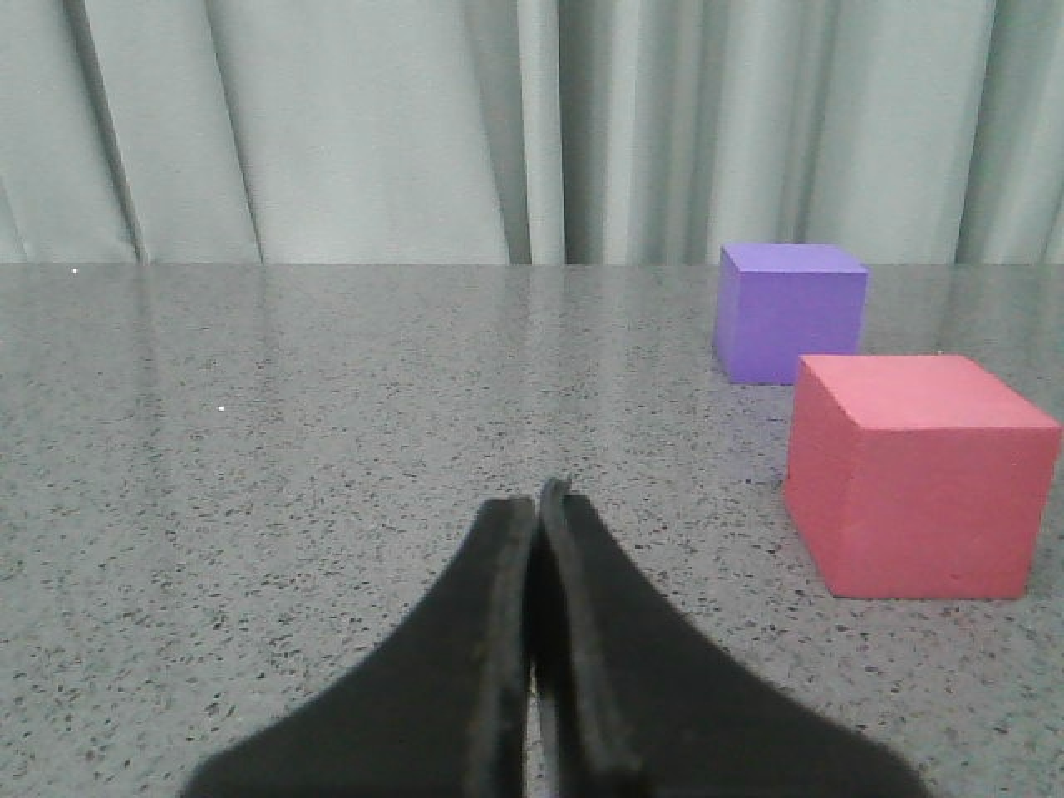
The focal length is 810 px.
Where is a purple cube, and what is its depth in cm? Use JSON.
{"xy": [788, 298], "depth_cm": 39.8}
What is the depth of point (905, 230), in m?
0.640
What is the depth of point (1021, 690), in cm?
21.8
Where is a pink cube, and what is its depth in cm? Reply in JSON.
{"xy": [921, 461], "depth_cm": 23.7}
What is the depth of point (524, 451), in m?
0.347
